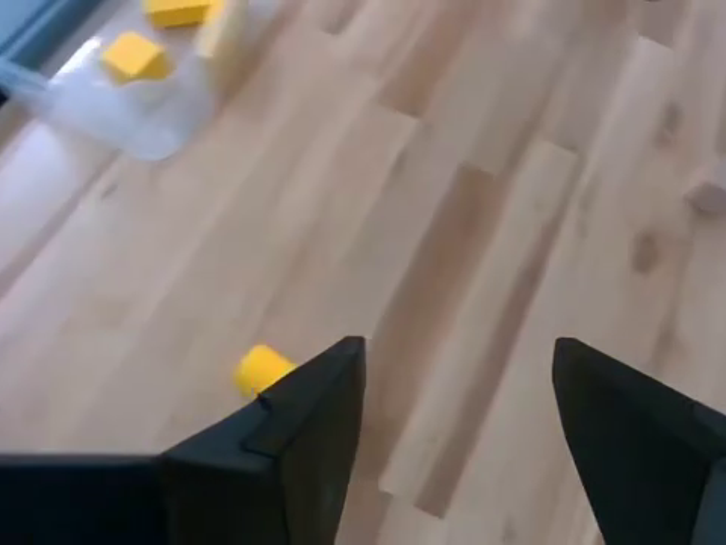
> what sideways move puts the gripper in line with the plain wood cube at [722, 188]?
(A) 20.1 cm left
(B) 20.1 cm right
(B) 20.1 cm right
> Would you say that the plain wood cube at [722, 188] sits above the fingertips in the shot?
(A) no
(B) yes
(B) yes
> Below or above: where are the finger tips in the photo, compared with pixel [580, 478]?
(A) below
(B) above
(B) above
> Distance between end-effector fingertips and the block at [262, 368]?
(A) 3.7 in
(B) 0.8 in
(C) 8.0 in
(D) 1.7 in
(C) 8.0 in
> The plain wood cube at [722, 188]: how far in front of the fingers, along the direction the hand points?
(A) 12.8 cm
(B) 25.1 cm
(B) 25.1 cm
